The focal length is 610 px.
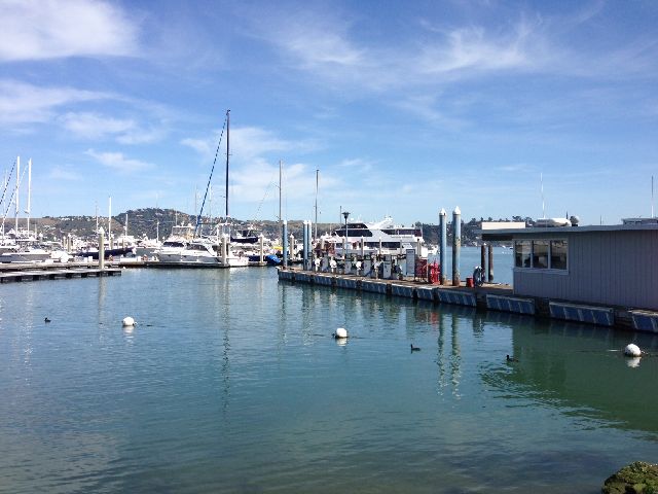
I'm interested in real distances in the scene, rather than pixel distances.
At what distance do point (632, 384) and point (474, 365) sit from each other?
5022 millimetres

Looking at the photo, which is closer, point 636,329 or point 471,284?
point 636,329

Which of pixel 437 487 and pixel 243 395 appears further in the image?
pixel 243 395

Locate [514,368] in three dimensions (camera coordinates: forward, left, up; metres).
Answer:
(20.70, -6.30, -4.14)

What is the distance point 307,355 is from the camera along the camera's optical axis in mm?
23109

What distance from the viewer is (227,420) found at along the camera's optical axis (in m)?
14.7

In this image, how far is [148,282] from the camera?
6556 centimetres

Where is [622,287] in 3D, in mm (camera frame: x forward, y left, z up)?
(26859, -12929, -1789)

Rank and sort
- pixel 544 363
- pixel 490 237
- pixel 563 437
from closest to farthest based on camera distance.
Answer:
pixel 563 437
pixel 544 363
pixel 490 237

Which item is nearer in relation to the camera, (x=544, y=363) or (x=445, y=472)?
(x=445, y=472)

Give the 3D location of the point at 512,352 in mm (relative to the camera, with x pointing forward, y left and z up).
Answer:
(23656, -7119, -4088)

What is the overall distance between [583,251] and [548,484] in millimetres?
19641

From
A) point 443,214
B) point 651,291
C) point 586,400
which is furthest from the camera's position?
point 443,214

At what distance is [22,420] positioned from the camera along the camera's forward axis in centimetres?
1484

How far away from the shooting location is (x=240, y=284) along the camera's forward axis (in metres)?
63.5

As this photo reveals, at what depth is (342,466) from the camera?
1169 cm

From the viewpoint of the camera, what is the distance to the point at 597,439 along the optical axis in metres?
13.2

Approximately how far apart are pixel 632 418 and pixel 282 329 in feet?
59.2

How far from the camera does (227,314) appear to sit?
121ft

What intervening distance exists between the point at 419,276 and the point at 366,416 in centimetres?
3342

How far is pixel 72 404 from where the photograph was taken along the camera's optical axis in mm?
16203

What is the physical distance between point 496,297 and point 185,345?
57.3ft

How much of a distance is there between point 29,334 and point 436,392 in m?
20.4
